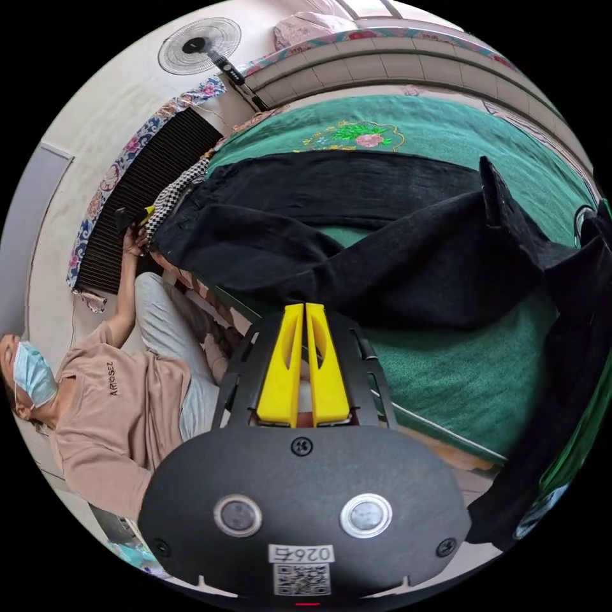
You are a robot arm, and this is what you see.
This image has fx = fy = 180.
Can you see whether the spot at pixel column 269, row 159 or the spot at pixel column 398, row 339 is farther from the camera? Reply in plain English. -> The spot at pixel column 269, row 159 is farther.
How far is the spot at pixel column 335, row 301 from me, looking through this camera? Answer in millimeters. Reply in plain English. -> About 197 mm from the camera.
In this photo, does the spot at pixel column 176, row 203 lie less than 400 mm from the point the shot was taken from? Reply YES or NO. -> NO
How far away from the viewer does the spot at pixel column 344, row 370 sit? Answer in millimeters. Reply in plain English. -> Roughly 75 mm.
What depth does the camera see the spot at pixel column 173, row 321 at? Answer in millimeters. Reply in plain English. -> I'd say 425 mm.
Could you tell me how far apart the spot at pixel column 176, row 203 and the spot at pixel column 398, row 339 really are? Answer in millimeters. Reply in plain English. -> 867 mm or so.
